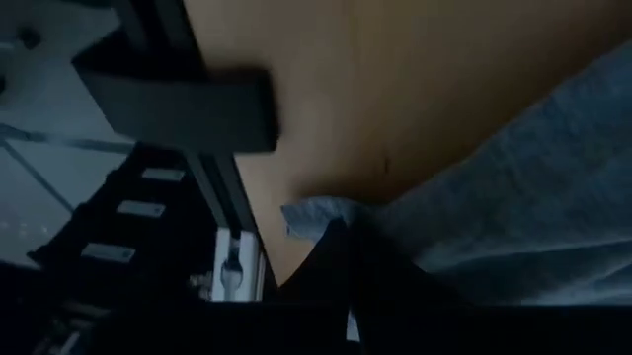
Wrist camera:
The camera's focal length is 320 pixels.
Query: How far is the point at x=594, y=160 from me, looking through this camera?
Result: Approximately 8.5 centimeters.
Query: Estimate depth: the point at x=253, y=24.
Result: Its depth is about 7.9 centimeters.
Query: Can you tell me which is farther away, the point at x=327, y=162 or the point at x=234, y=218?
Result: Farther: the point at x=234, y=218
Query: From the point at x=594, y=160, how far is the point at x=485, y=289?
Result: About 5.8 centimeters.
